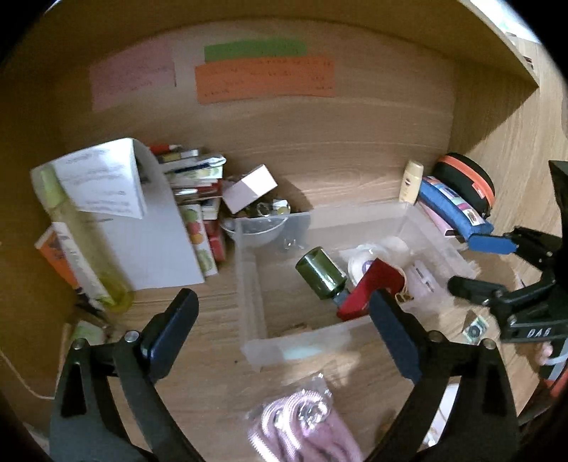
Of the pair the spot at (291, 333) and the spot at (245, 183), the one farther out is the spot at (245, 183).
The spot at (147, 314) and the spot at (293, 405) differ in depth, and the closer of them is the spot at (293, 405).
The camera is separated from the spot at (444, 252) by 22.4 cm.
The spot at (397, 60) appears at a camera distance of 26.0 cm.
The spot at (197, 343) appears at a camera distance of 21.1 cm.
The direct distance between the spot at (293, 405) and the spot at (444, 252) works out to 24.6 cm.
From the spot at (147, 314) to the spot at (197, 343) it is 8.9 cm.
Measured point to point, the spot at (397, 60) and the spot at (245, 183) are 34.7 cm apart.
